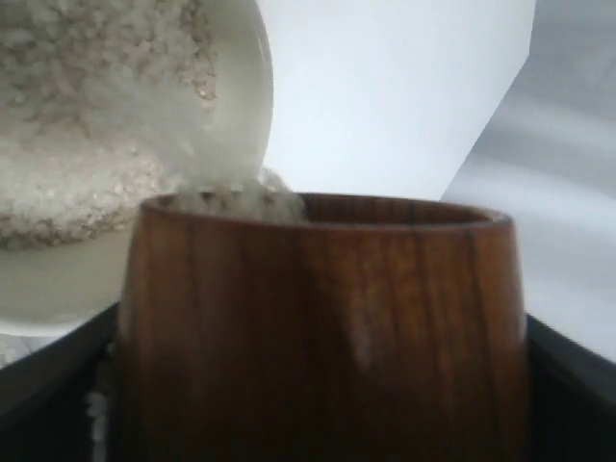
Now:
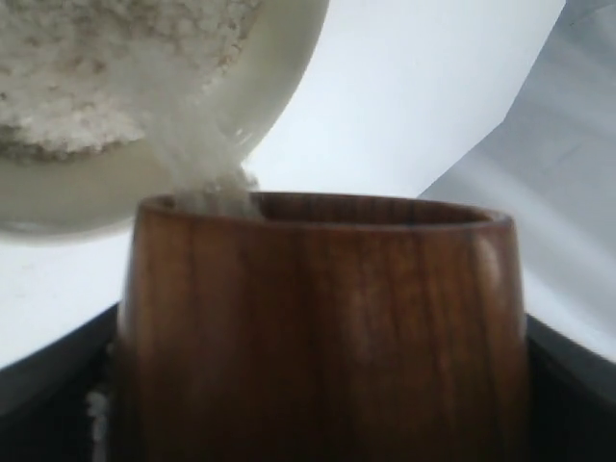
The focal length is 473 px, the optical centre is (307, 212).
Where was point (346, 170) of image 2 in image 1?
[375, 161]
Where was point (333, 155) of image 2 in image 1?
[356, 152]
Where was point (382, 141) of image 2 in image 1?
[401, 121]
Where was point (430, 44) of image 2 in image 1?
[413, 16]
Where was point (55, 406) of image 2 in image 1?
on the gripper
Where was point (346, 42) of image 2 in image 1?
[325, 50]
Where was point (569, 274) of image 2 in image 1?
out of view
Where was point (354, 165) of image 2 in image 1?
[382, 153]
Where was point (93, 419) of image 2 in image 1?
on the gripper
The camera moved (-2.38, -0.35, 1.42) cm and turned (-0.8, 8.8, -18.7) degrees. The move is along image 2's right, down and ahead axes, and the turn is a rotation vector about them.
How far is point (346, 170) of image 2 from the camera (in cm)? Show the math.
Match in image 1: (375, 161)
Lens distortion: small
Without the rotation = (375, 161) rotated by (0.8, -8.8, 18.7) degrees = (317, 168)
Disparity in x = 317 - 346 = -29 px
Pixels from centre = 317 - 307 = 10 px
Depth = (focal length * move right - pixels from centre * move ahead) / disparity = (473 * (-2.38) - 10 * 1.42) / (-29) = (-1125.74 - 14.2) / (-29) = -1139.94 / (-29) = 39.3 cm
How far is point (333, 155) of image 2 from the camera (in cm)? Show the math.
Match in image 1: (356, 152)
Lens distortion: small
Without the rotation = (356, 152) rotated by (0.8, -8.8, 18.7) degrees = (302, 153)
Disparity in x = 302 - 333 = -31 px
Pixels from centre = 302 - 307 = -5 px
Depth = (focal length * move right - pixels from centre * move ahead) / disparity = (473 * (-2.38) - (-5) * 1.42) / (-31) = (-1125.74 - (-7.1)) / (-31) = -1118.64 / (-31) = 36.1 cm
